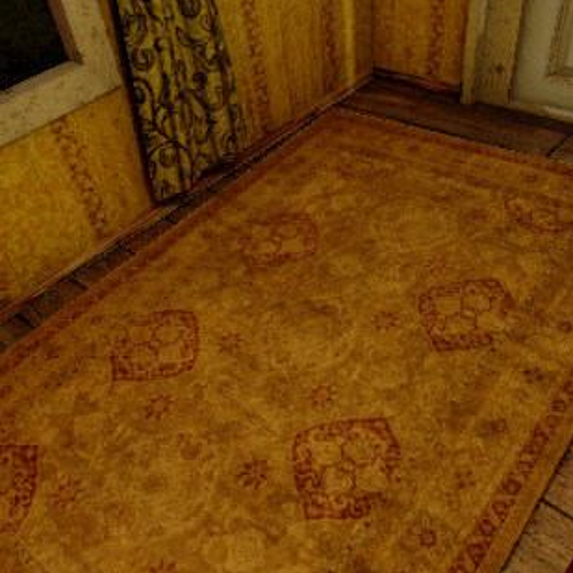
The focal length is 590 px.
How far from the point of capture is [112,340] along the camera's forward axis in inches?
79.6

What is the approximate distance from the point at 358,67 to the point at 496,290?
1.70 metres

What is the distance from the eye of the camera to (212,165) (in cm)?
255

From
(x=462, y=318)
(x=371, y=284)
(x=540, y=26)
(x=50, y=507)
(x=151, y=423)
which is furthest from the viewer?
(x=540, y=26)

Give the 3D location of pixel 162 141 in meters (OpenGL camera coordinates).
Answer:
(-0.48, 0.55, -2.28)

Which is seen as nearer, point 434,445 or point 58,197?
point 434,445

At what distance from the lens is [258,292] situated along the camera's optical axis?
2120 mm

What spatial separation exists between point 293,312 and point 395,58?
5.88 feet

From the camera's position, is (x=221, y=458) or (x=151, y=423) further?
(x=151, y=423)

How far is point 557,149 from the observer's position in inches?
102

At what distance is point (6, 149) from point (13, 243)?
0.34 meters

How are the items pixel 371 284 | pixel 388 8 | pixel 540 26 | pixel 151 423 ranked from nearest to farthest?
1. pixel 151 423
2. pixel 371 284
3. pixel 540 26
4. pixel 388 8

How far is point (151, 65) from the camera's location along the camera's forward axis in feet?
6.92

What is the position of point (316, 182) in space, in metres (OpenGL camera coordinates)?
(0.12, 0.44, -2.60)

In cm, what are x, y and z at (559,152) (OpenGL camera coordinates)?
(115, 56, -258)

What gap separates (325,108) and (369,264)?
1.28 meters

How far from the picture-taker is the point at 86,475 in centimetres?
163

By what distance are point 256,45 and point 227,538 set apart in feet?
6.63

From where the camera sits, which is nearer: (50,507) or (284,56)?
(50,507)

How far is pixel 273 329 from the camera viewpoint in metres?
1.98

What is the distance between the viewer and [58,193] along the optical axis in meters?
2.15

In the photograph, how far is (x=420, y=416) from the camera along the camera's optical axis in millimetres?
1661

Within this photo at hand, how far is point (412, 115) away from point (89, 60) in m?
1.58
